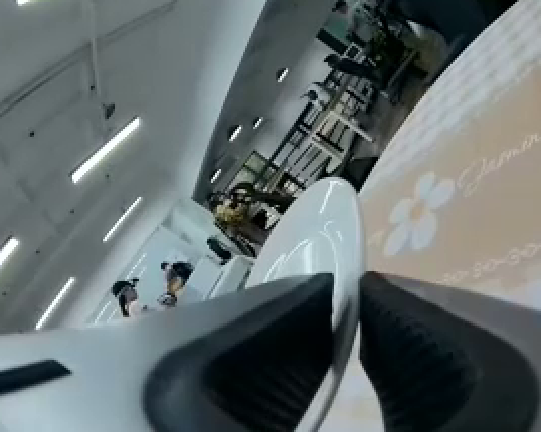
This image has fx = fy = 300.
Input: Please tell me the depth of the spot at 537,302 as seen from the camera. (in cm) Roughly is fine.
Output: The spot at 537,302 lies at roughly 20 centimetres from the camera.
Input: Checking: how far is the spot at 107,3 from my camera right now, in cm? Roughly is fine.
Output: The distance from the camera to the spot at 107,3 is 234 centimetres.
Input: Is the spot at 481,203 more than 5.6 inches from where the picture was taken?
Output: yes
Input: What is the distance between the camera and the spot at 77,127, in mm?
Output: The distance from the camera to the spot at 77,127 is 3577 millimetres.
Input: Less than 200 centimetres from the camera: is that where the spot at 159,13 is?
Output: no
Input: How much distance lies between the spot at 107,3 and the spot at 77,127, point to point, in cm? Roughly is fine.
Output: The actual distance between the spot at 107,3 and the spot at 77,127 is close to 174 centimetres.
